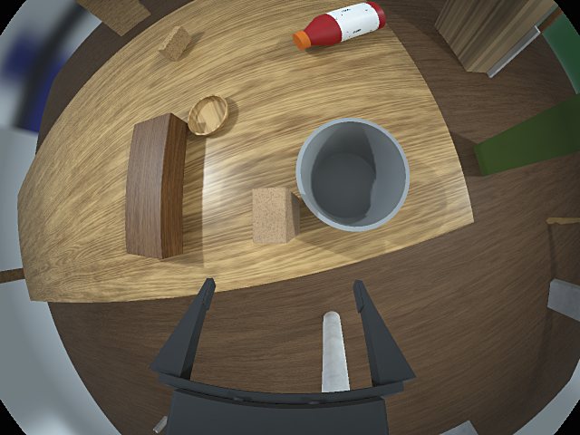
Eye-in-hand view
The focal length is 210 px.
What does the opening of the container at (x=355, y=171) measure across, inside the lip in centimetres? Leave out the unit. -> 9.6
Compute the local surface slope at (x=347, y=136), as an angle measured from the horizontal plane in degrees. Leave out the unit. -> 85
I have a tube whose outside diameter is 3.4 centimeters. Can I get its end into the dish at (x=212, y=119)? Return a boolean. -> true
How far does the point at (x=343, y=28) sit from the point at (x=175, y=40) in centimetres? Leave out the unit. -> 30.5
